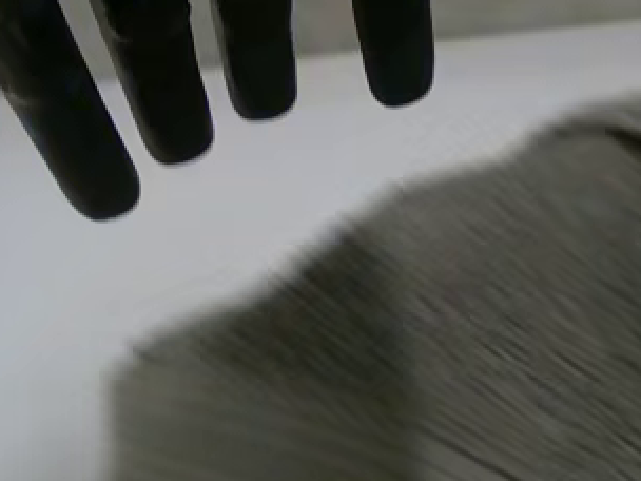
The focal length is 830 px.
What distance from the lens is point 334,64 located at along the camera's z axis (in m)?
0.734

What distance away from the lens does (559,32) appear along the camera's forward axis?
80.1 cm

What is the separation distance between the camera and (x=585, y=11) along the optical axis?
829mm

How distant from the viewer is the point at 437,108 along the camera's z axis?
57.9 centimetres

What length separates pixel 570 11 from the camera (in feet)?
2.707
